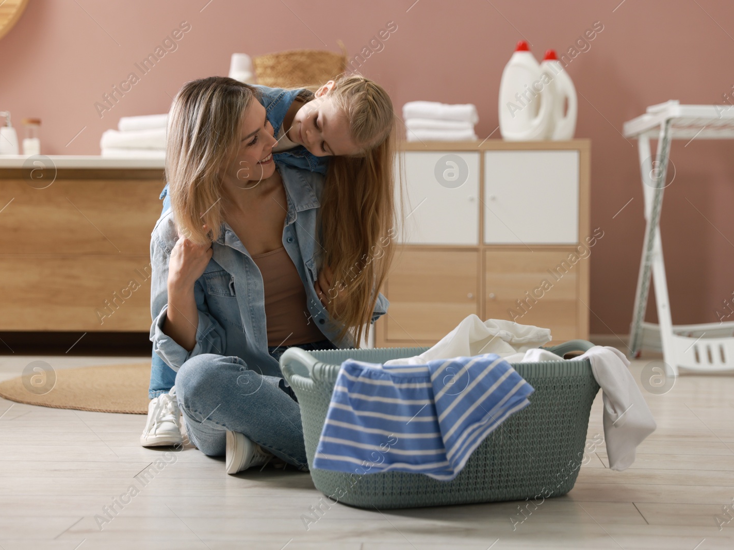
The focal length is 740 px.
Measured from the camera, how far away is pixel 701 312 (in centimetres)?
271

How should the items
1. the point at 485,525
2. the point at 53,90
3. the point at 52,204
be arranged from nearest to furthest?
1. the point at 485,525
2. the point at 52,204
3. the point at 53,90

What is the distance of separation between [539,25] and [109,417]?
2.02 metres

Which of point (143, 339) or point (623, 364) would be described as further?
point (143, 339)

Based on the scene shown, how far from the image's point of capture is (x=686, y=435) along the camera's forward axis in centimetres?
140

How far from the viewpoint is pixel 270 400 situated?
1090 mm

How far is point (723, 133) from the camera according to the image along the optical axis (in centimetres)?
240

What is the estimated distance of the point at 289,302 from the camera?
126 cm

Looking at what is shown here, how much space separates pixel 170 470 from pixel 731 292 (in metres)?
2.28

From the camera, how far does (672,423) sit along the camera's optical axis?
1.49 meters

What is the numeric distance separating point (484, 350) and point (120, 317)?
5.07ft

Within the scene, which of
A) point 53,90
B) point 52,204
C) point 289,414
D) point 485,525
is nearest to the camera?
point 485,525

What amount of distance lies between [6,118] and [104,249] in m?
0.75

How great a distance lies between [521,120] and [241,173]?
4.77 ft

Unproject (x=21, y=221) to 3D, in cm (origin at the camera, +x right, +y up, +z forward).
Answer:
(-109, 17, 231)

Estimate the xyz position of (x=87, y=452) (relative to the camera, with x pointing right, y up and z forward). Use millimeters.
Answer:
(-469, -299, 1231)

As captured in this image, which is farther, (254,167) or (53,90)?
(53,90)

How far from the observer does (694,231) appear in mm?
2684

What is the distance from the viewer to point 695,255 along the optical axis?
2696 mm

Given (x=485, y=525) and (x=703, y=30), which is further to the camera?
(x=703, y=30)

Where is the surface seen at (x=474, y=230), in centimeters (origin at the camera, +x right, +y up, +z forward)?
(34, 14, 235)

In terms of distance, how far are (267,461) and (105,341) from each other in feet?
5.58

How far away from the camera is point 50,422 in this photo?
145cm
